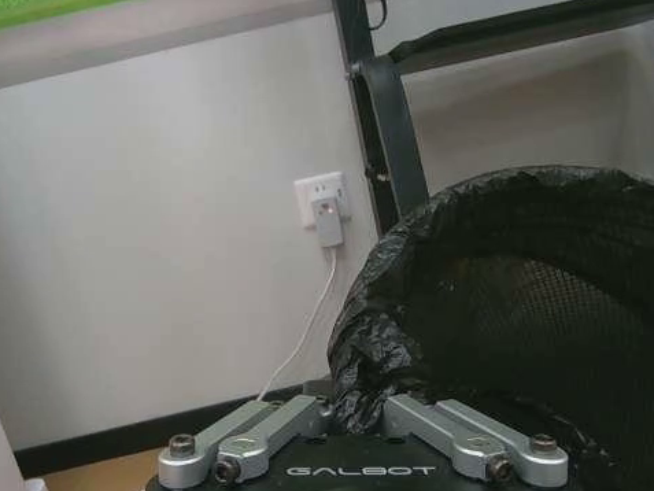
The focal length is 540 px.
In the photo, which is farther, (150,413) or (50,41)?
(150,413)

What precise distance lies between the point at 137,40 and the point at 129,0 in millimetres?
60

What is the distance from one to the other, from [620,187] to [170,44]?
80.4 cm

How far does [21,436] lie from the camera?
0.980 meters

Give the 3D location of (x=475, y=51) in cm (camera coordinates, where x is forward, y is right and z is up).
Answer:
(74.5, 20.1, 26.3)

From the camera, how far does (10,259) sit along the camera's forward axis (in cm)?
91.6

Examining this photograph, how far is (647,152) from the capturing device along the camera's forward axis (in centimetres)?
98.7

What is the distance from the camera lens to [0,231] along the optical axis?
0.906 metres

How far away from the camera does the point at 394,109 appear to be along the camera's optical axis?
67.2 centimetres

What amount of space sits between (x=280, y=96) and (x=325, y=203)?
193 millimetres

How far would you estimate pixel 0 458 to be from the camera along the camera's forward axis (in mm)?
690

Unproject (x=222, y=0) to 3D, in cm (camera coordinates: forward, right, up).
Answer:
(87.1, -16.7, 39.1)

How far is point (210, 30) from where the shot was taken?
878 mm

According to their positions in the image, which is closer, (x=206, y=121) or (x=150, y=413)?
(x=206, y=121)

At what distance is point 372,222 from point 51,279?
1.872 feet

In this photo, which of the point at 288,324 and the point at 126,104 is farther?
the point at 288,324

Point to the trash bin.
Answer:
[561,342]

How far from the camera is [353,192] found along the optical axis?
37.30 inches
